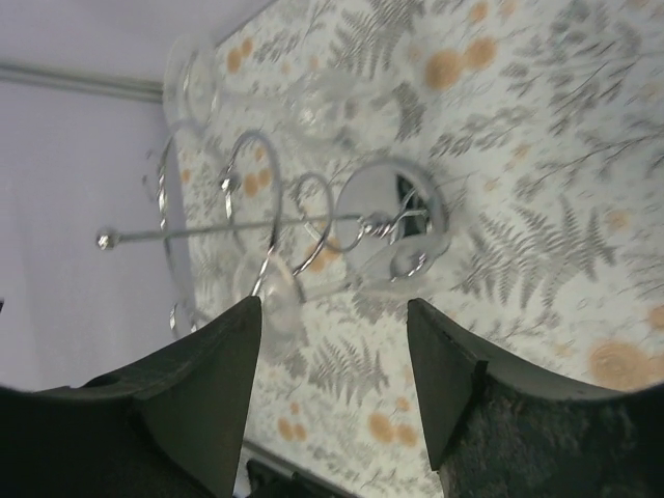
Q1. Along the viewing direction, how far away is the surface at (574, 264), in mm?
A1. It's roughly 344 millimeters from the lens.

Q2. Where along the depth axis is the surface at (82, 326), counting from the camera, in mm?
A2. 755 millimeters or so.

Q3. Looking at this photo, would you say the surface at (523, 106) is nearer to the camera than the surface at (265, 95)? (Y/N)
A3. Y.

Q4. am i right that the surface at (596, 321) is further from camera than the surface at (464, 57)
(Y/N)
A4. N.

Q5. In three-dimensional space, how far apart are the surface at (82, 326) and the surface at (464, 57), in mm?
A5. roughly 774 millimeters

